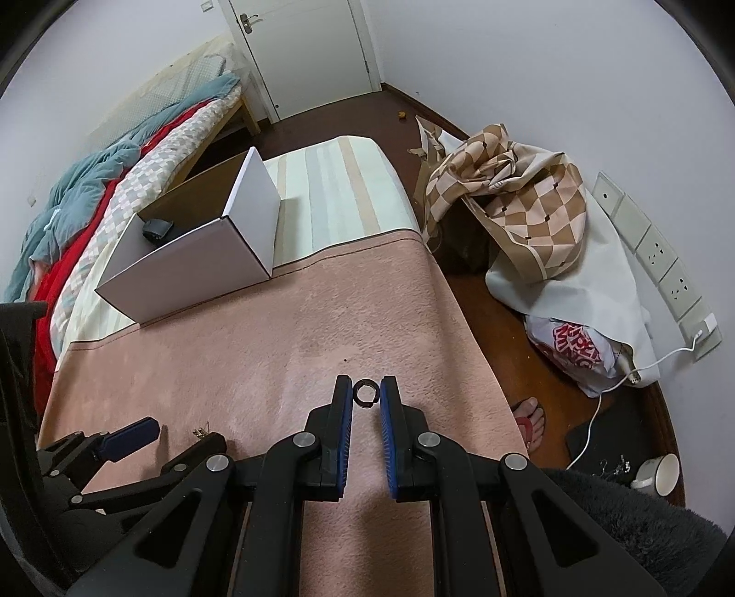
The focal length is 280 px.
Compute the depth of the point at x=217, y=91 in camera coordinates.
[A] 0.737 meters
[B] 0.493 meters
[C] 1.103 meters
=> [C] 1.103 meters
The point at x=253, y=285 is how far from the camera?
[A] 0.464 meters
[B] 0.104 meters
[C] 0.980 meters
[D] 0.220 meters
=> [D] 0.220 meters
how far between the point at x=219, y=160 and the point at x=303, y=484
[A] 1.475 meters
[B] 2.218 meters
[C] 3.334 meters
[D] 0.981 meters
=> [B] 2.218 meters
